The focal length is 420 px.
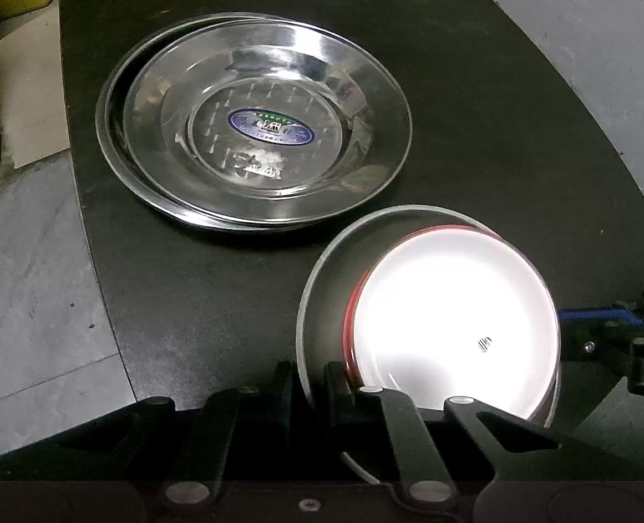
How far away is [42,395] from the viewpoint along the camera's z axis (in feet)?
2.403

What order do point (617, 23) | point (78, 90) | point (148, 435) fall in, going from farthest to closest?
point (617, 23)
point (78, 90)
point (148, 435)

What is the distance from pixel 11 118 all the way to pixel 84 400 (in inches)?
34.73

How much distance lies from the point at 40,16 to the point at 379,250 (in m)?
1.760

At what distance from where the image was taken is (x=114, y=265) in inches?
7.23

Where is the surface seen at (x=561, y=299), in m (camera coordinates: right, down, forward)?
(0.162, 0.024, 0.246)

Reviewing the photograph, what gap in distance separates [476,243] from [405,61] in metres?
0.208

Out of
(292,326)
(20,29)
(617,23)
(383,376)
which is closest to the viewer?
(383,376)

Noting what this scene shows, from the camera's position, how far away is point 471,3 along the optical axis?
38.8 cm

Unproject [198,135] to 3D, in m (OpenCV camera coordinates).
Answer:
(-0.067, -0.070, 0.213)

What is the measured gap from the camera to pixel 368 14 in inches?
12.50

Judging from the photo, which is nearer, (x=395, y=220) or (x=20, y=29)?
(x=395, y=220)

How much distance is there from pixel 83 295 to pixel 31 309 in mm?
142

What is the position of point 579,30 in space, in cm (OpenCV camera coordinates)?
(28.1, -25.2, 33.3)

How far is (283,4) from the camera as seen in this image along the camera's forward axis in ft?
0.970

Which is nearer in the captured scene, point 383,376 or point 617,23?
point 383,376

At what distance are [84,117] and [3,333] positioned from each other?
2.805 feet

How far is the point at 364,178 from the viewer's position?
0.674ft

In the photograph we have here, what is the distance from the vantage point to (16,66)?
101.8 cm

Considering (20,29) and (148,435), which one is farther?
(20,29)

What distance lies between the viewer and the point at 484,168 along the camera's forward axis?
272 millimetres

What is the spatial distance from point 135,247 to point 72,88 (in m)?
0.130

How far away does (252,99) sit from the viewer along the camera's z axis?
0.759 ft
